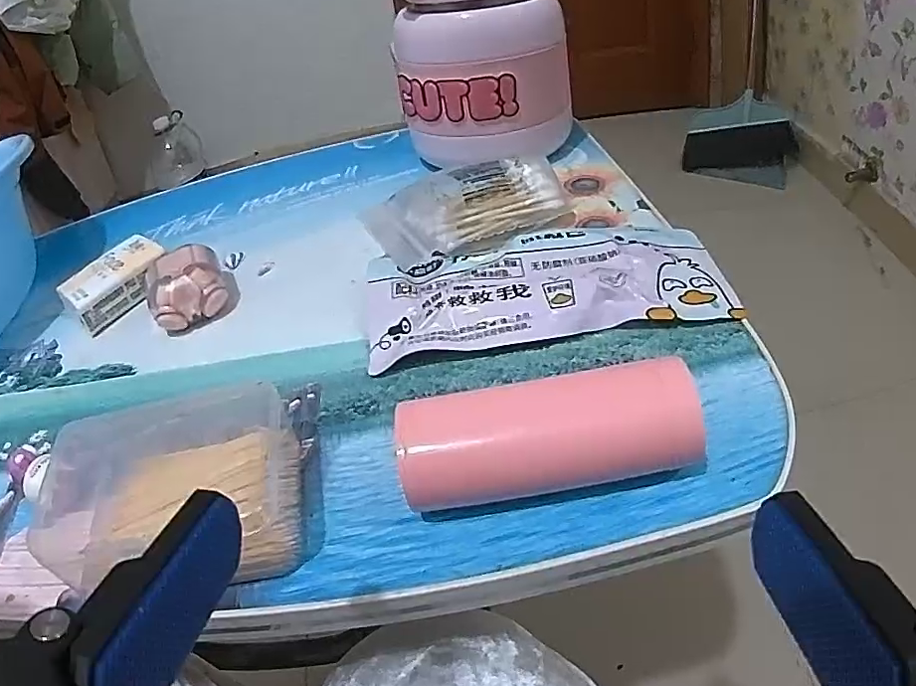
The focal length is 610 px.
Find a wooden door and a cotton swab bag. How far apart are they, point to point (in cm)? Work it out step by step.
Wooden door: at (626, 1), depth: about 152.0 cm
Cotton swab bag: at (480, 211), depth: about 28.1 cm
Difference in the image plane: about 91.5 cm
Depth difference = 152.0 - 28.1 = 123.9 cm
Total distance = sqrt(difference in the image plane^2 + depth difference^2) = sqrt(91.5^2 + 123.9^2) = 154.0 cm
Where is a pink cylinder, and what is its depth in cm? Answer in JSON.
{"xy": [550, 434], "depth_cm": 16.5}
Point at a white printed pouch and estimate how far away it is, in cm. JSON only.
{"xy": [545, 305], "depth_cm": 23.5}
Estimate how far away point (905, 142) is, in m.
1.000
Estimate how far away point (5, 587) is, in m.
0.158
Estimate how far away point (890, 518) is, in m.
0.681
